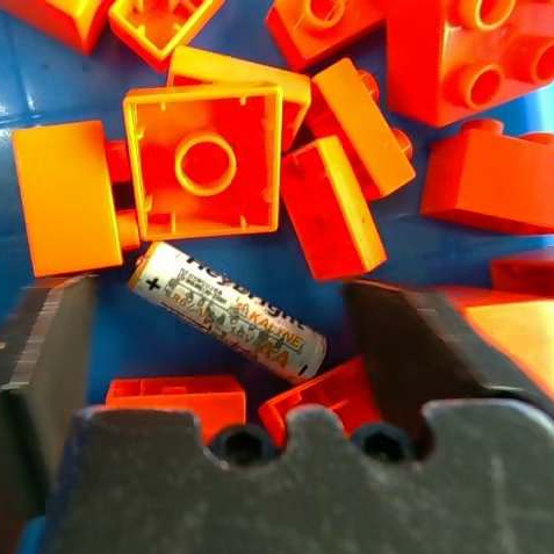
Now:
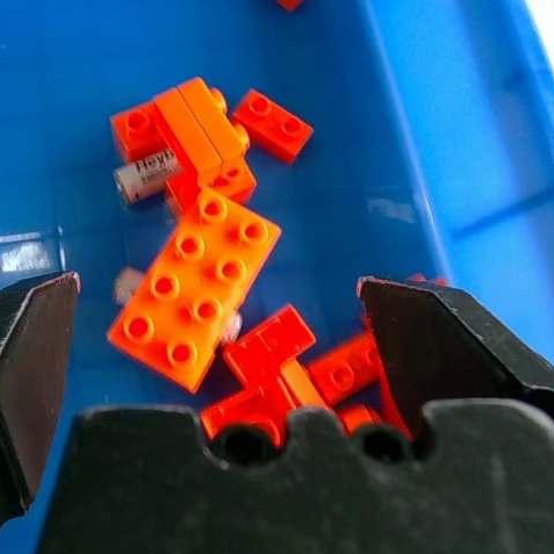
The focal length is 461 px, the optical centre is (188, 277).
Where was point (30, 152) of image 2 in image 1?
out of view
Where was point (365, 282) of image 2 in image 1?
on the gripper
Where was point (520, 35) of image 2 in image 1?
out of view
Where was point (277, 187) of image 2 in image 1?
out of view
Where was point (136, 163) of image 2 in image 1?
out of view
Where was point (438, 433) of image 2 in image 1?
on the gripper
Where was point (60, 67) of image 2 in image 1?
out of view
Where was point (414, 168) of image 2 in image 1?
out of view
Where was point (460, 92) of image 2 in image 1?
out of view
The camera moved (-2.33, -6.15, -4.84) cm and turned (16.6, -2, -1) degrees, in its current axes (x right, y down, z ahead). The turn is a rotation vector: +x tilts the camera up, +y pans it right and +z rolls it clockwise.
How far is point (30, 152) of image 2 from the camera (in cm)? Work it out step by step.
Match in image 1: out of view, so can't triangulate
Depth ~ 18.7 cm
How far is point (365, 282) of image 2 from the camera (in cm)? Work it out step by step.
Match in image 1: it moves with the camera, so can't triangulate
Depth ~ 10.3 cm
